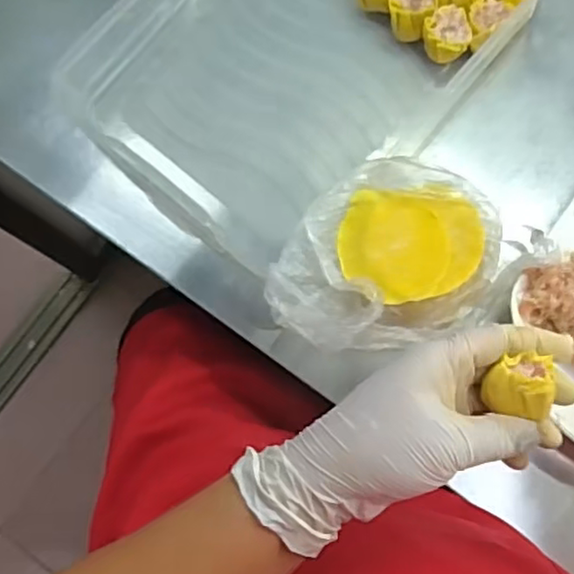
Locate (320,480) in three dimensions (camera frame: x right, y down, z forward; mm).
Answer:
(15, 86, 281)

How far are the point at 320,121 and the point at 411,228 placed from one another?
141 millimetres

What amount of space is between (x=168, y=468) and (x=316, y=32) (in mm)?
355

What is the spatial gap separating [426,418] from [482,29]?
0.334 metres

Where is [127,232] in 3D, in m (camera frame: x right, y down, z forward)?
(-0.114, -0.036, 0.521)

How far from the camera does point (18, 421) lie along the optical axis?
139.0 centimetres

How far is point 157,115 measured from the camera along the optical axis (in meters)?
0.541

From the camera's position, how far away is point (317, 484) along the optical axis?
0.924 feet

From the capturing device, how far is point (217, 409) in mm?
501

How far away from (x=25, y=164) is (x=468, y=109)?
0.338 meters

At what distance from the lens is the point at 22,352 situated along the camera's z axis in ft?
4.635

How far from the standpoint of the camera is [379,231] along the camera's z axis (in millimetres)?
439

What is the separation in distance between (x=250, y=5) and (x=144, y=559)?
43.5 centimetres

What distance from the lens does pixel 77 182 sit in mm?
532

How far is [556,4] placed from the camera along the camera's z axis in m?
0.539

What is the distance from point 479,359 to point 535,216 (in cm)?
20.8

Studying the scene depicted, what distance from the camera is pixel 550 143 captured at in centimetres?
49.8

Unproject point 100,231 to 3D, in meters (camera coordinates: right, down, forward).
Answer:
(-0.134, -0.037, 0.524)
